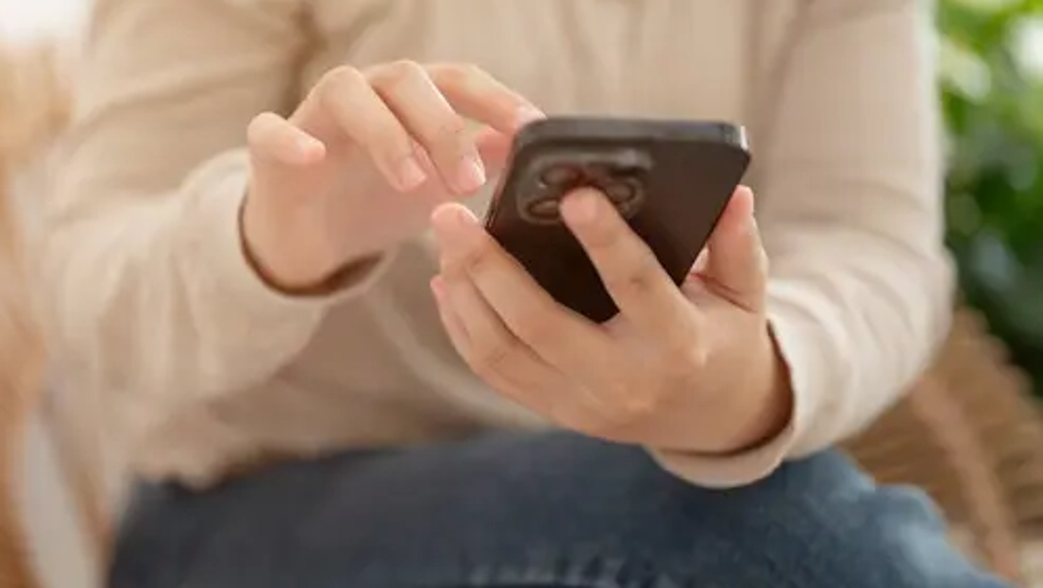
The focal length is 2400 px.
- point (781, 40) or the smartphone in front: The smartphone.
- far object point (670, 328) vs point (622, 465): Point (622, 465).
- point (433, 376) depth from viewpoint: 1.005 m.
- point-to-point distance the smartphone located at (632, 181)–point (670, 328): 0.068 m.
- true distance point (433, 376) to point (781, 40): 0.211 m.
